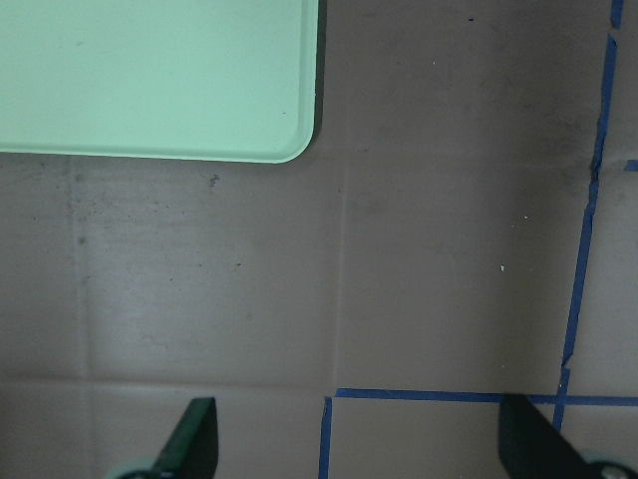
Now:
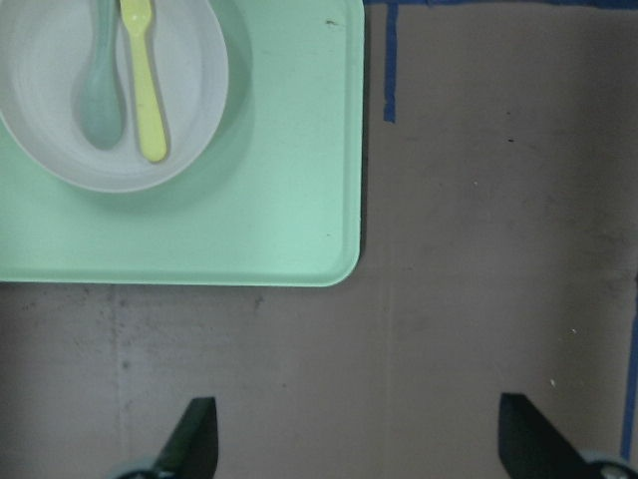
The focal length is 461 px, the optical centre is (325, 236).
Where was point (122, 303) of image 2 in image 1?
[77, 178]
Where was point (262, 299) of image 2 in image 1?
[218, 177]
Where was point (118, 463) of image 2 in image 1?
[76, 338]
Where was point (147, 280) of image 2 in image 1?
[101, 154]
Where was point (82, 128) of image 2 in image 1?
out of view
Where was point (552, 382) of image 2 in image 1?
[502, 268]
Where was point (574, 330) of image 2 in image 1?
[527, 218]
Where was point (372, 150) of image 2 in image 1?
[329, 24]
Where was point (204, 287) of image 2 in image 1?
[160, 164]
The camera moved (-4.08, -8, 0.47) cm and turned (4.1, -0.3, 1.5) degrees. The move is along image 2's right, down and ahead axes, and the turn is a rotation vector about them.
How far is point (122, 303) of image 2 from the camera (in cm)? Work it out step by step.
Match in image 1: (77, 178)
Lens distortion: small
Without the rotation = (77, 178) rotated by (-4.1, 0.3, -1.5) degrees = (81, 218)
Disparity in y = 218 − 303 = -85 px
Pixels from centre = 218 − 236 = -18 px
Depth = (focal length × move down − pixels from centre × move ahead) ÷ disparity = (461 × (-8) − (-18) × 0.47) ÷ (-85) = (-3688 − (-8.46)) ÷ (-85) = -3679.54 ÷ (-85) = 43.3 cm
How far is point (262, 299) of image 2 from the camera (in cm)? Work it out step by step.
Match in image 1: (218, 177)
Lens distortion: small
Without the rotation = (218, 177) rotated by (-4.1, 0.3, -1.5) degrees = (220, 213)
Disparity in y = 213 − 299 = -86 px
Pixels from centre = 213 − 236 = -23 px
Depth = (focal length × move down − pixels from centre × move ahead) ÷ disparity = (461 × (-8) − (-23) × 0.47) ÷ (-86) = (-3688 − (-10.81)) ÷ (-86) = -3677.19 ÷ (-86) = 42.8 cm
